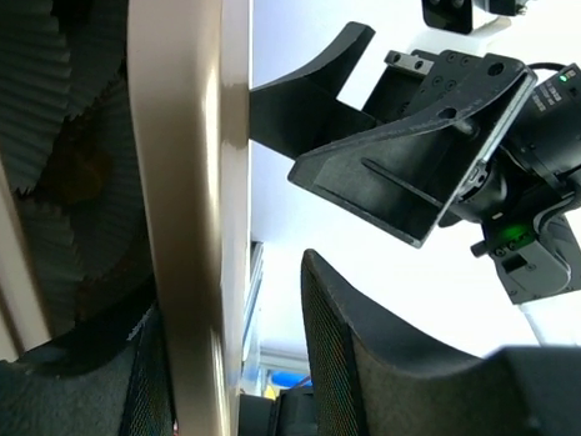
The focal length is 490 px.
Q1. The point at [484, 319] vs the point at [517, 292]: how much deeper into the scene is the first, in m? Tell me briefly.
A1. Roughly 0.55 m.

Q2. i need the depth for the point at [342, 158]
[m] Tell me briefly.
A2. The point at [342, 158] sits about 0.23 m away.

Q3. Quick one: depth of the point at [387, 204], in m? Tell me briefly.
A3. I'd say 0.25 m.

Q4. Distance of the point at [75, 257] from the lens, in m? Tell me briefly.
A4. That's 0.16 m.

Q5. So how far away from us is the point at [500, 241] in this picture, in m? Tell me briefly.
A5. The depth is 0.36 m.

